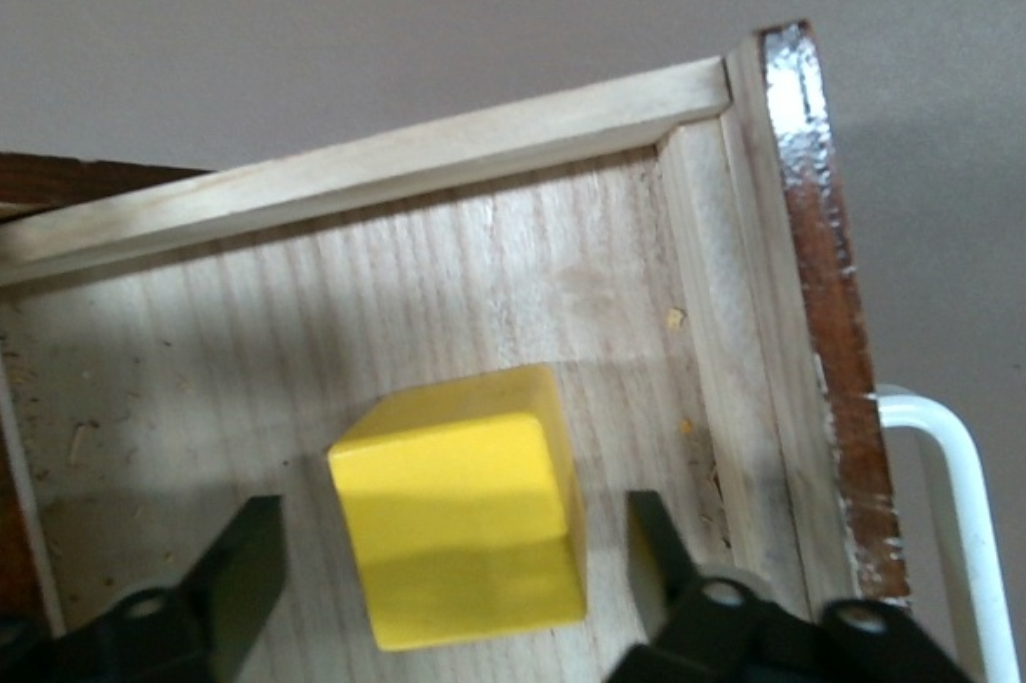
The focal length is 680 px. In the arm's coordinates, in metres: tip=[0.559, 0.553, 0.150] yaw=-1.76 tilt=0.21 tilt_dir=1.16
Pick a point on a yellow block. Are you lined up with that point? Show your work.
Yellow block: at (461, 503)
Going straight down, the gripper lands at: (455, 513)
Offset right in the image ≈ 0.008 m
Offset up in the image ≈ 0.012 m
Image right, in the arm's axes = (cos(yaw), sin(yaw)) = (cos(-1.76), sin(-1.76)) = (-0.188, -0.982)
Image up, in the arm's axes = (-sin(yaw), cos(yaw)) = (0.982, -0.188)
Move = offset right × image right + offset up × image up = 0.008 × (-0.188, -0.982) + 0.012 × (0.982, -0.188) = (0.010, -0.010) m
New position = tip + move = (0.559, 0.553) + (0.010, -0.010) = (0.569, 0.543) m
Distance to move = √(0.010² + (-0.010)²) = 0.014 m
Lined up (within 0.02 m)? 0.014 < 0.02, so yes
